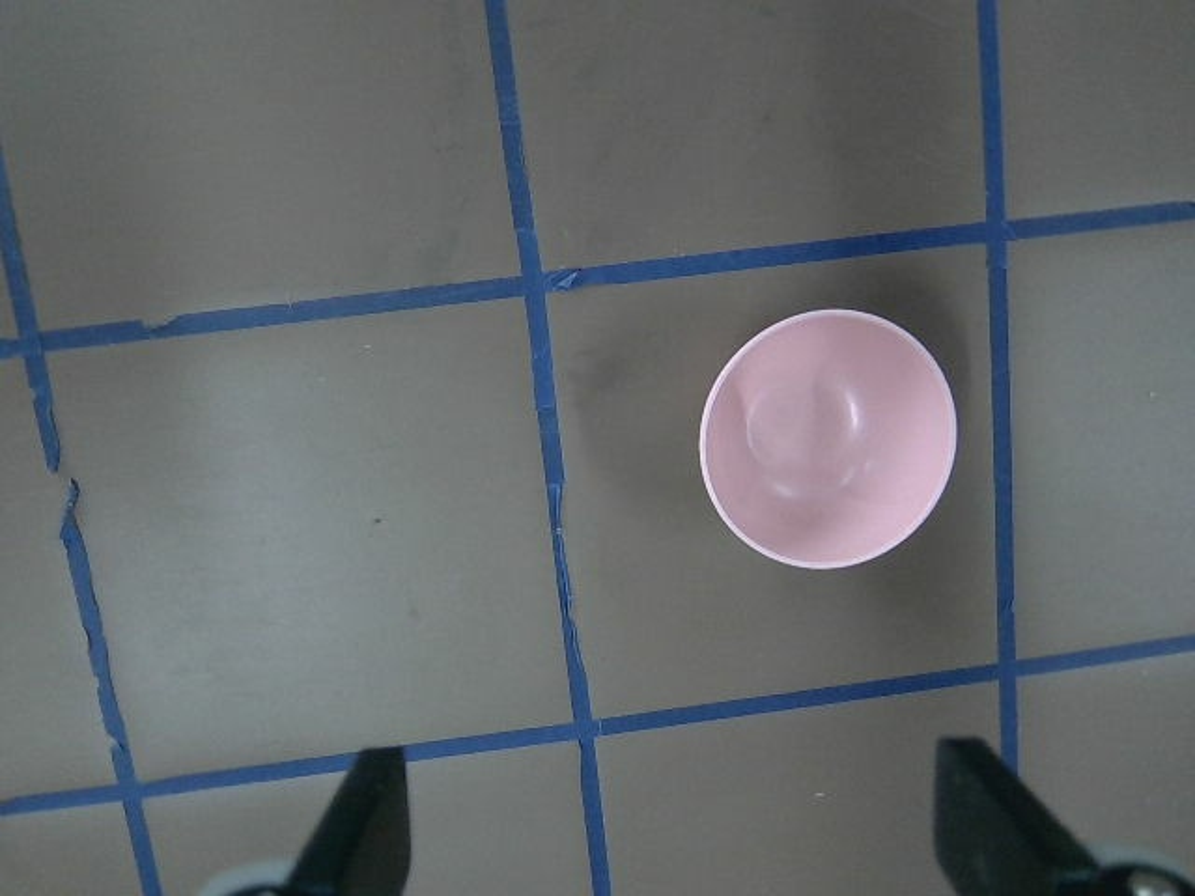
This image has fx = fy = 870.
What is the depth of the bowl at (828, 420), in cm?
40.1
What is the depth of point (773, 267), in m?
0.434
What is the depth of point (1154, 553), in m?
0.473
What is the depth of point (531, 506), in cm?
44.5
